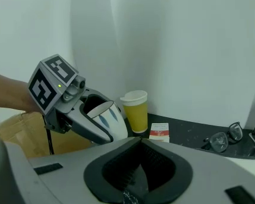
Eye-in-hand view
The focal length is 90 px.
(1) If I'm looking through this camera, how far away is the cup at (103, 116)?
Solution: roughly 0.175 m
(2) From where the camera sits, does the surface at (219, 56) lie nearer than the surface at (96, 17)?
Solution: yes
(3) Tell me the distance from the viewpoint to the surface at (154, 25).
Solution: roughly 0.230 m
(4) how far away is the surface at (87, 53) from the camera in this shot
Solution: roughly 0.302 m
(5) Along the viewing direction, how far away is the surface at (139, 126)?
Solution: roughly 0.290 m
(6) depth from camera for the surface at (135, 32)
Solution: roughly 0.290 m
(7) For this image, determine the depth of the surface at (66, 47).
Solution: roughly 0.276 m
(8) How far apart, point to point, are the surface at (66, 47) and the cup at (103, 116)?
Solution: roughly 0.306 m
